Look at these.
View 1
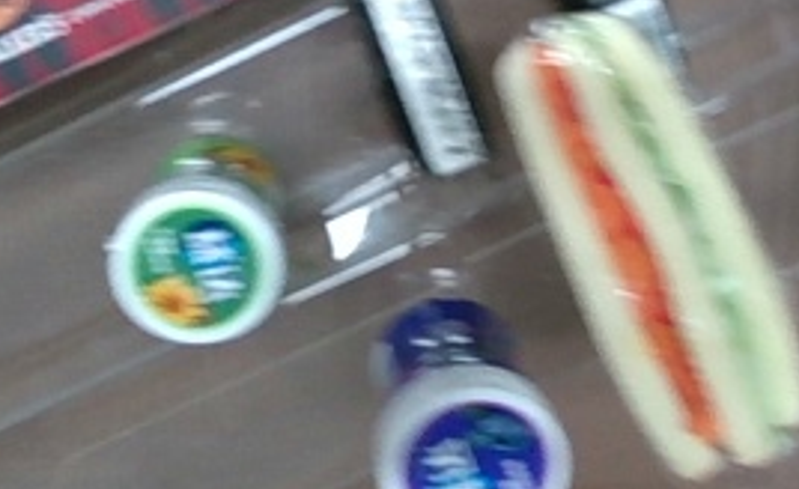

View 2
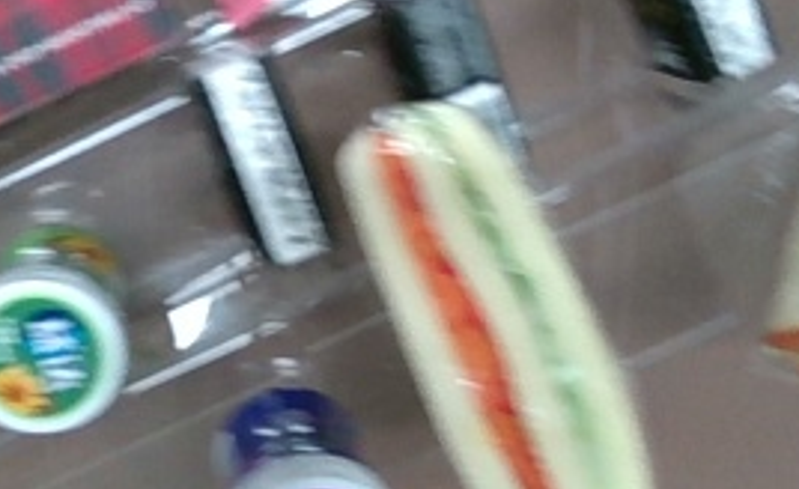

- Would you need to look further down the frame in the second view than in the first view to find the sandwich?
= yes
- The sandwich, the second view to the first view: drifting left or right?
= right
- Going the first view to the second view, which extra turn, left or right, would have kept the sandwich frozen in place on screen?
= left
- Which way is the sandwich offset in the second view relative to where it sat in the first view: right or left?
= left
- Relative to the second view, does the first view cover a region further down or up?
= down
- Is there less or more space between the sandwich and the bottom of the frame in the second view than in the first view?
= less
